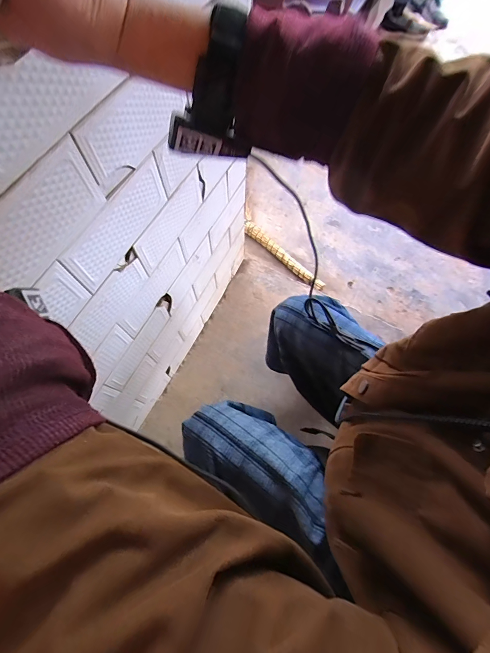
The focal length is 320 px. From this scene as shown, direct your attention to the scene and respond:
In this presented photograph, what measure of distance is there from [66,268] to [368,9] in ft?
8.44

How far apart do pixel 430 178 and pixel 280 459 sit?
41.6cm

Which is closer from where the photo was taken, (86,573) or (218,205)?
(86,573)

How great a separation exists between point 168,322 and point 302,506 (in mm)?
497

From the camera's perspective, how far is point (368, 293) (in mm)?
1183

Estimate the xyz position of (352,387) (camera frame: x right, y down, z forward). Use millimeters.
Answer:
(118, 65, 354)

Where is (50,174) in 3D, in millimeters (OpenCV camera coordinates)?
(-194, -153, 322)

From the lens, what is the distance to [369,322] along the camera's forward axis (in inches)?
43.70

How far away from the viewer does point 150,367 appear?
809 millimetres

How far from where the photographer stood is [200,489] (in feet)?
0.68

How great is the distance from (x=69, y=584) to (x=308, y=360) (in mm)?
509

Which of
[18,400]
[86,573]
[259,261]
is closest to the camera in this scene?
[86,573]

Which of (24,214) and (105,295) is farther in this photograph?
(105,295)

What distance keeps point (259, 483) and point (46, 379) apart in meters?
0.38

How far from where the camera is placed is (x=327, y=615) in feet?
0.47

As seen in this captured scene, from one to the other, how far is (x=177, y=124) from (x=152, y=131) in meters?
0.20

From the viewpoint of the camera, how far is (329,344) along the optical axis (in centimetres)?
57.1

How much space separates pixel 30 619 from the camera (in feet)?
0.41

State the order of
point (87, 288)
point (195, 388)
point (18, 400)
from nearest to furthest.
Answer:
point (18, 400) < point (87, 288) < point (195, 388)

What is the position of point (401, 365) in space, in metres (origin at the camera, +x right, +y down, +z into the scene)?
(0.149, 0.036, 0.306)

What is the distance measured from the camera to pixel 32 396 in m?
0.17

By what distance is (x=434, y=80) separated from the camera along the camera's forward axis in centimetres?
19.4

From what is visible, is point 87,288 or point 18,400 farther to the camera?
point 87,288
